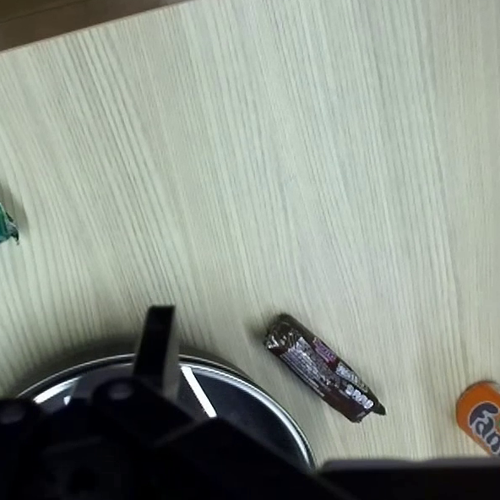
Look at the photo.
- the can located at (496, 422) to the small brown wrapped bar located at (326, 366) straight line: 7 inches
